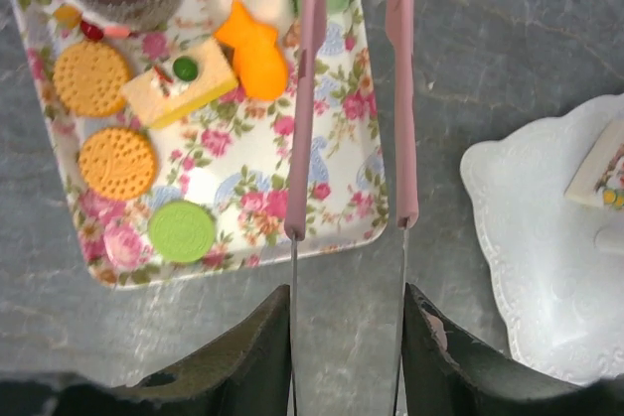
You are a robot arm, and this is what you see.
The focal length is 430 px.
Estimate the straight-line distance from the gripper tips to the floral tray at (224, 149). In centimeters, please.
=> 19.5
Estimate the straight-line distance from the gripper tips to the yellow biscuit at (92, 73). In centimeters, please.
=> 23.4
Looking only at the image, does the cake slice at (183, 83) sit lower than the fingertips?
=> no
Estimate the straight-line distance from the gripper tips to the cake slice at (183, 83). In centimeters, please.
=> 18.6
